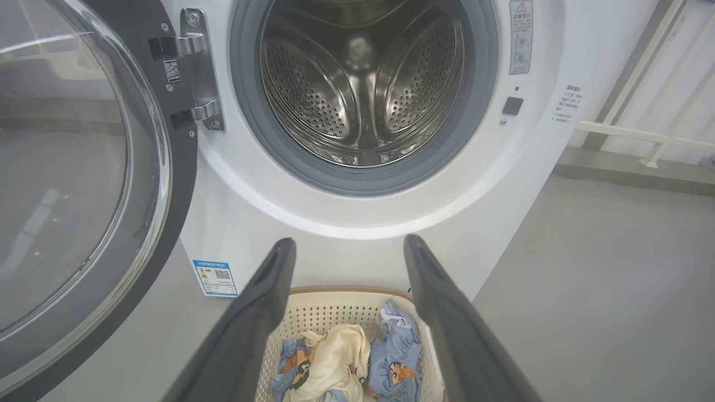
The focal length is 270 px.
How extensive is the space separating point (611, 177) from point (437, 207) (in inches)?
45.52

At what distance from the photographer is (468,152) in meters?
0.366

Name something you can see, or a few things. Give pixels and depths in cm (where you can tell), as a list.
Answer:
- cream-yellow garment [335,357]: 35.2 cm
- white washing machine [525,184]: 37.1 cm
- cream basket [335,306]: 43.9 cm
- steel drum [363,84]

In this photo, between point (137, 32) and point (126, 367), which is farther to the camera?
point (126, 367)

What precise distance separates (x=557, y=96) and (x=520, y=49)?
6.9cm

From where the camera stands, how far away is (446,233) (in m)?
0.416

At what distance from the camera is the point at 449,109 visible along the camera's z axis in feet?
1.178

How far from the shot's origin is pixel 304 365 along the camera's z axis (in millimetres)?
375

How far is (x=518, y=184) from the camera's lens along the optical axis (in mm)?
371

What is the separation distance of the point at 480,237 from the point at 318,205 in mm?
252

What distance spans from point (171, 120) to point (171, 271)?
0.377 meters

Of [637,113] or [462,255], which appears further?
[637,113]

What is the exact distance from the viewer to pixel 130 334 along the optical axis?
0.442m

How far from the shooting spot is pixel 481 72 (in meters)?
0.309

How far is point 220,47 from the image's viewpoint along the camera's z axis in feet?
0.941

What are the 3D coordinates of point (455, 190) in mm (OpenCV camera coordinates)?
(141, -3, 394)

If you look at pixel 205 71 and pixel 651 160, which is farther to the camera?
pixel 651 160

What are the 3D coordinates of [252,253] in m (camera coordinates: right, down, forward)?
(-0.165, 0.097, 0.436)
